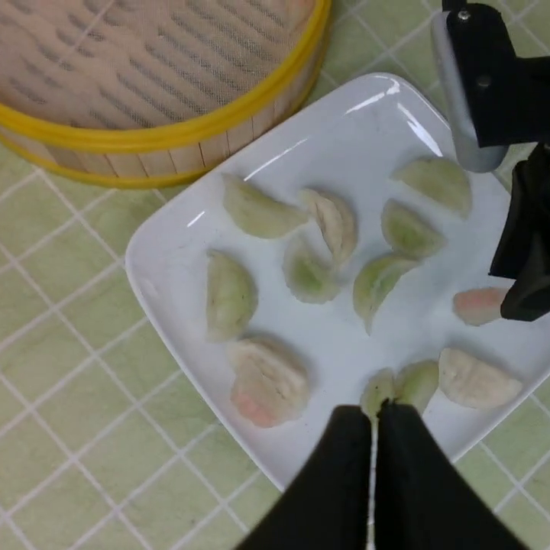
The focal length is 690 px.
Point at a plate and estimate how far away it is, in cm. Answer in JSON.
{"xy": [373, 127], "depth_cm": 47.2}
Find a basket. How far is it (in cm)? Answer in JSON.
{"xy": [124, 88], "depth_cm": 43.3}
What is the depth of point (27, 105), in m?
0.42
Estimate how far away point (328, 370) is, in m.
0.43
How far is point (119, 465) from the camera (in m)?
0.41
